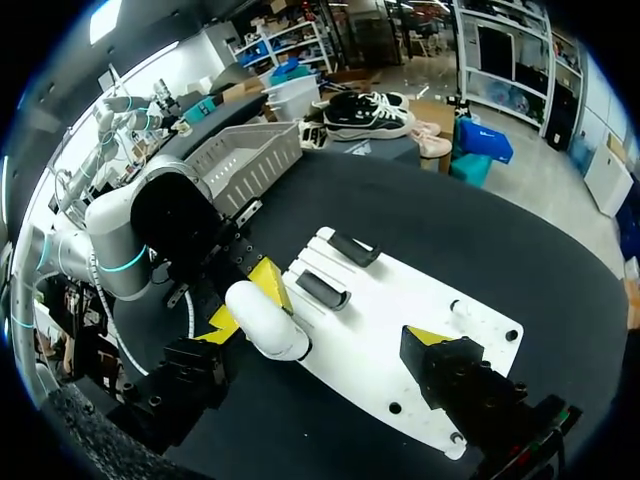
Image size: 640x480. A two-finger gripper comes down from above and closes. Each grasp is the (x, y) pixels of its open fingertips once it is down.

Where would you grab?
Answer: [[314, 310], [336, 280]]

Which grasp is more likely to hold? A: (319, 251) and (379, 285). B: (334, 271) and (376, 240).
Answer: B

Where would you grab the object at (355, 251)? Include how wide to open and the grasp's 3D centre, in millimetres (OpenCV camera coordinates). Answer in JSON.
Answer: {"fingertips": [[345, 268], [365, 241]], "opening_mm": 43, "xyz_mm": [37, 4, 249]}

